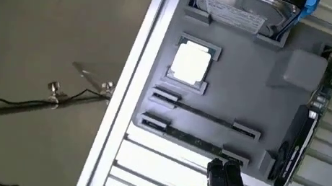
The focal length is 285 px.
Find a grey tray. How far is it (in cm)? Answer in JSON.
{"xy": [273, 98], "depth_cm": 36.0}
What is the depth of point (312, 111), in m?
0.29
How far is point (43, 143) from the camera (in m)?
1.25
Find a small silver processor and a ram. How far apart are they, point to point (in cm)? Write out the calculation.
Small silver processor: pixel (188, 63), depth ≈ 35.5 cm
Ram: pixel (190, 138), depth ≈ 36.0 cm
Difference in the image plane ≈ 9.4 cm
Depth difference = 36.0 − 35.5 = 0.5 cm
Straight-line distance = √(difference in the image plane² + depth difference²) = √(9.4² + 0.5²) = 9.4 cm
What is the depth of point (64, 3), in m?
1.24
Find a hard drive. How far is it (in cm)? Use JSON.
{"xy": [241, 3], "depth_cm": 24.7}
